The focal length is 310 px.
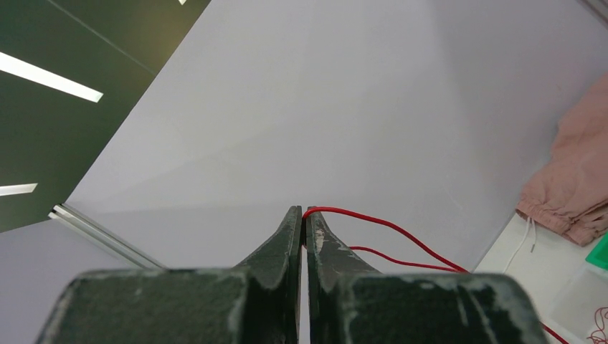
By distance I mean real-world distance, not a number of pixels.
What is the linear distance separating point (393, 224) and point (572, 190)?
378 mm

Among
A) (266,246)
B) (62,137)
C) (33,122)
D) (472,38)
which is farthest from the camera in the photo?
(62,137)

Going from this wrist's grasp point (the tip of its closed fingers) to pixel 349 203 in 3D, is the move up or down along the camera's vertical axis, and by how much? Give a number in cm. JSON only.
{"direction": "down", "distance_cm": 5.7}

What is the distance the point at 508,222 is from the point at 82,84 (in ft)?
7.000

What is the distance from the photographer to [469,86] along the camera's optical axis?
0.798m

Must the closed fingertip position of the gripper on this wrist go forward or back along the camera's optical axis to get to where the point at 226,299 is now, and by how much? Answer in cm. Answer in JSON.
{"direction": "back", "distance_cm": 11.7}

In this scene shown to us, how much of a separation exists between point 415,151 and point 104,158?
762mm

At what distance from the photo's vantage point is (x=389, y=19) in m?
0.770

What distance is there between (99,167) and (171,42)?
1557 millimetres

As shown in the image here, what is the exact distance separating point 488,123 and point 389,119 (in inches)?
10.55

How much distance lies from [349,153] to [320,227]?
678mm

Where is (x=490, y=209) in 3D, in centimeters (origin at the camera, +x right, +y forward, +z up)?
(48.2, 82.0, -9.7)

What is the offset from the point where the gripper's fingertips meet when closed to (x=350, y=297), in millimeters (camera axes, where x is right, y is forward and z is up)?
(6, -117, 6)

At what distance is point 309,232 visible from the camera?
0.353 feet

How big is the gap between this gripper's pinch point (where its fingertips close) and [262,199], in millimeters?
630

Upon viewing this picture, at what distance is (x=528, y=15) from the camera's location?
800 mm

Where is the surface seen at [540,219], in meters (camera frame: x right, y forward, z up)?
(0.499, 0.663, -0.100)

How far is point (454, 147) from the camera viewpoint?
0.803 meters

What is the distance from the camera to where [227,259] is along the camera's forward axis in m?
0.767

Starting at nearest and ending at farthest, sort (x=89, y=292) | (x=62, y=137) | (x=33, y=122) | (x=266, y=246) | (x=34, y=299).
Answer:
(x=89, y=292) → (x=266, y=246) → (x=34, y=299) → (x=33, y=122) → (x=62, y=137)

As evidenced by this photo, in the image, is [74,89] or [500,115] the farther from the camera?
[74,89]

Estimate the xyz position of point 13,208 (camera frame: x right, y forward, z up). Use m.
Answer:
(-1.765, 1.837, -0.213)

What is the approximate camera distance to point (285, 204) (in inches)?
30.43

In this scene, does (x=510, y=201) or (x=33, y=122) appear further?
(x=33, y=122)

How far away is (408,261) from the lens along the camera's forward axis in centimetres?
81.0

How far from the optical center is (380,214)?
31.32 inches
